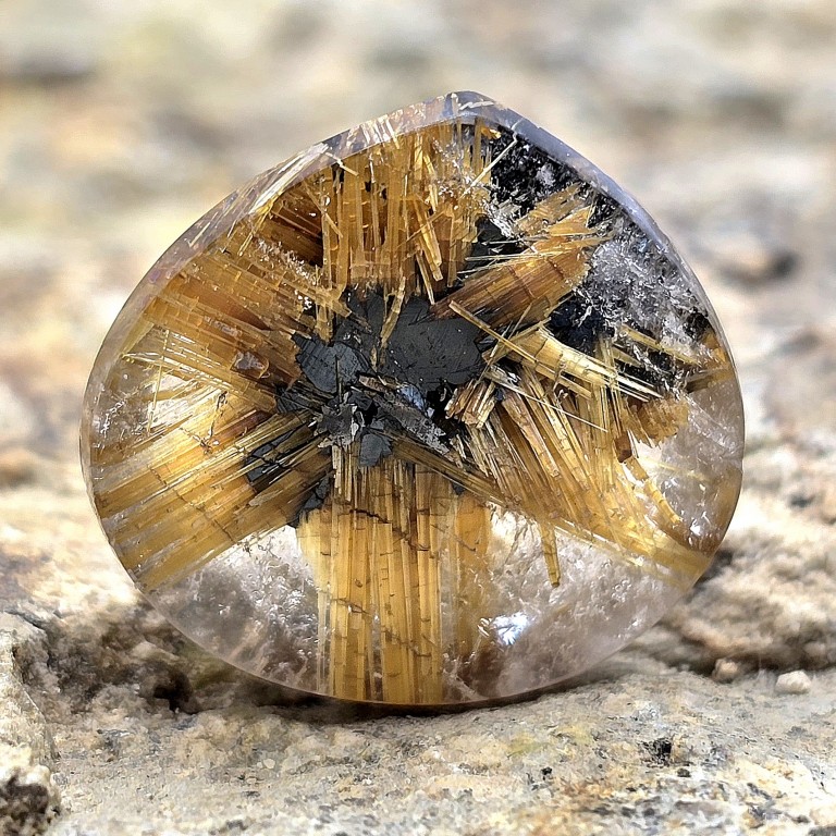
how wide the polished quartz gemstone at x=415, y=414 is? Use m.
0.021
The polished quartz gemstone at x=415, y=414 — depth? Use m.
0.045
